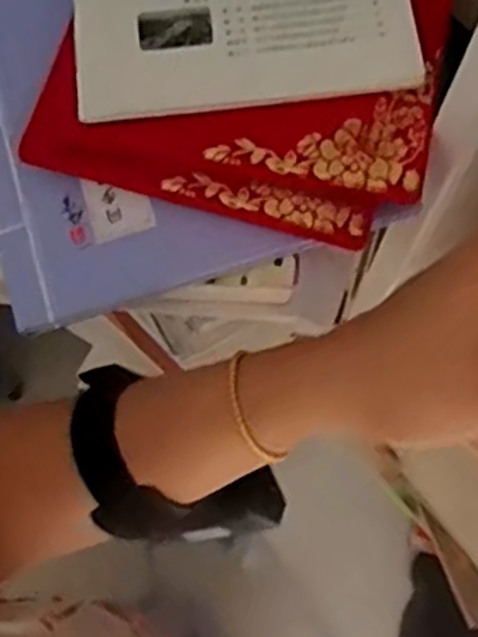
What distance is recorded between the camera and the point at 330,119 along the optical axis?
0.35m

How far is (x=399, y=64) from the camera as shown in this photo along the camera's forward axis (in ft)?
1.14

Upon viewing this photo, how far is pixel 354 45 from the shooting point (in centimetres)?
35.1

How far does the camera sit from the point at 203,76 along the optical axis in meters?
0.35

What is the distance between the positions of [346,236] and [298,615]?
1086 millimetres

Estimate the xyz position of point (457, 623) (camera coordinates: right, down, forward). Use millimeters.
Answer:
(194, 272, 765)

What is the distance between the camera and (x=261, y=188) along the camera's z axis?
0.36m

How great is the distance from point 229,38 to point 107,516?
0.21 meters

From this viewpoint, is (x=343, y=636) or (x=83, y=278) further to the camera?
(x=343, y=636)

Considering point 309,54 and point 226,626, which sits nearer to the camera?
point 309,54

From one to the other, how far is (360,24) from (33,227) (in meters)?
0.17

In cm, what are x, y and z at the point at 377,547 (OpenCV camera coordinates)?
(21.2, 35.4, 131.3)

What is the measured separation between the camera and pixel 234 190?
357mm

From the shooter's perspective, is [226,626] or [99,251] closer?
[99,251]

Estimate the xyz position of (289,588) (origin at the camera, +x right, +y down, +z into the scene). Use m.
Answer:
(0.078, 0.427, 1.334)

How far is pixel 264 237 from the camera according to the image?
365 mm

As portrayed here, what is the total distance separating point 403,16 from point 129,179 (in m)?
0.14

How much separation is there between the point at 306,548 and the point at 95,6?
1121 millimetres

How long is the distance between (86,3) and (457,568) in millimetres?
600

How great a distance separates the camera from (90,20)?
35.5 cm

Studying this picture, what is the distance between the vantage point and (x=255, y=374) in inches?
12.63
